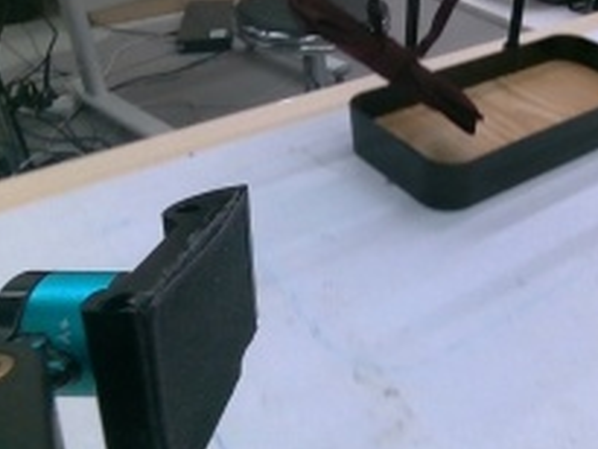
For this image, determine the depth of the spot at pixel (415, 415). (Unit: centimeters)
About 22.8 cm.

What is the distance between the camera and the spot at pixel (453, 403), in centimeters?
About 22.9 cm.

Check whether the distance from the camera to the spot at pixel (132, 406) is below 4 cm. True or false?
False.

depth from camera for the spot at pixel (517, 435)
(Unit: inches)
About 8.5 in.

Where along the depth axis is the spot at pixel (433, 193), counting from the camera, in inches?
About 12.6 in.

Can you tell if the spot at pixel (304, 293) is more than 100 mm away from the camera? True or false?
True.

